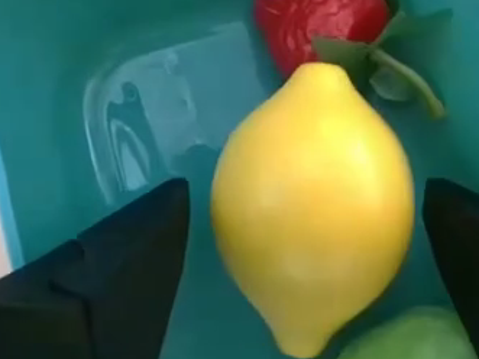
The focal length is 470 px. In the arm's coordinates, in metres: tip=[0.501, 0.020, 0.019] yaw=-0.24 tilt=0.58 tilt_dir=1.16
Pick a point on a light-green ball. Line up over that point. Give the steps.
Light-green ball: at (410, 348)
Spot straight below the gripper: (311, 203)
Error right in the image ≈ 0.016 m
Error up in the image ≈ -0.028 m
Image right, in the arm's axes = (cos(yaw), sin(yaw)) = (cos(-0.24), sin(-0.24)) = (0.971, -0.238)
Image up, in the arm's axes = (-sin(yaw), cos(yaw)) = (0.238, 0.971)
Move = error right * image right + error up * image up = 0.016 * (0.971, -0.238) + (-0.028) * (0.238, 0.971) = (0.009, -0.031) m
Target = tip + move = (0.501, 0.020) + (0.009, -0.031) = (0.510, -0.011) m
Distance to move = sqrt(0.009^2 + (-0.031)^2) = 0.032 m
Lined up already (within 0.02 m)? 0.032 >= 0.02, so no
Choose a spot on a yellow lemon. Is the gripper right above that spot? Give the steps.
Yellow lemon: at (311, 204)
Spot straight below the gripper: (311, 203)
Error right in the image ≈ -0.005 m
Error up in the image ≈ -0.001 m
Image right, in the arm's axes = (cos(yaw), sin(yaw)) = (cos(-0.24), sin(-0.24)) = (0.971, -0.238)
Image up, in the arm's axes = (-sin(yaw), cos(yaw)) = (0.238, 0.971)
Move = error right * image right + error up * image up = -0.005 * (0.971, -0.238) + (-0.001) * (0.238, 0.971) = (-0.005, 0.000) m
Target = tip + move = (0.501, 0.020) + (-0.005, 0.000) = (0.496, 0.020) m
Distance to move = sqrt((-0.005)^2 + 0.000^2) = 0.005 m
Lined up (within 0.02 m)? 0.005 < 0.02, so yes
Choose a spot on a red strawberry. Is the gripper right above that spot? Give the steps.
Red strawberry: at (324, 13)
Spot straight below the gripper: (311, 203)
Error right in the image ≈ 0.002 m
Error up in the image ≈ 0.043 m
Image right, in the arm's axes = (cos(yaw), sin(yaw)) = (cos(-0.24), sin(-0.24)) = (0.971, -0.238)
Image up, in the arm's axes = (-sin(yaw), cos(yaw)) = (0.238, 0.971)
Move = error right * image right + error up * image up = 0.002 * (0.971, -0.238) + 0.043 * (0.238, 0.971) = (0.012, 0.041) m
Target = tip + move = (0.501, 0.020) + (0.012, 0.041) = (0.513, 0.061) m
Distance to move = sqrt(0.012^2 + 0.041^2) = 0.043 m
Lined up (within 0.02 m)? 0.043 >= 0.02, so no
